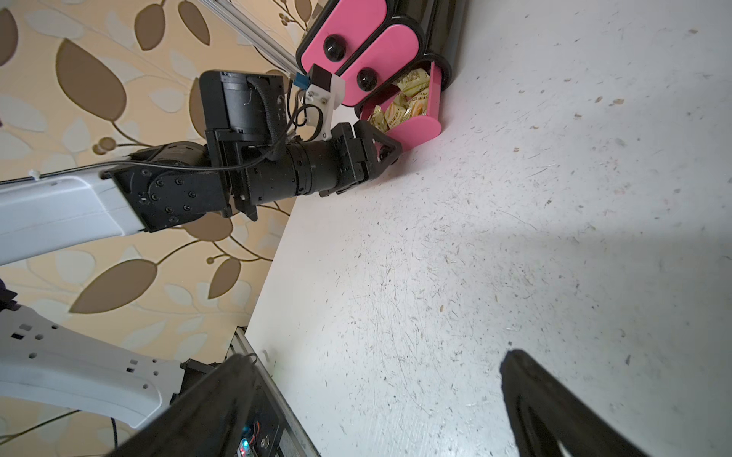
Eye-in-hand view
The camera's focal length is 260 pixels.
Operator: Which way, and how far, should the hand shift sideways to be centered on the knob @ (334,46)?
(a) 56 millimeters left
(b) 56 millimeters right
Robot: a
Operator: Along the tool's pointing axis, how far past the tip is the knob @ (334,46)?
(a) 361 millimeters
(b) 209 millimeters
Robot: a
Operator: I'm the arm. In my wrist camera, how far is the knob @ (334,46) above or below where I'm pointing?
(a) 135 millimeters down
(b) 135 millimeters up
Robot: b
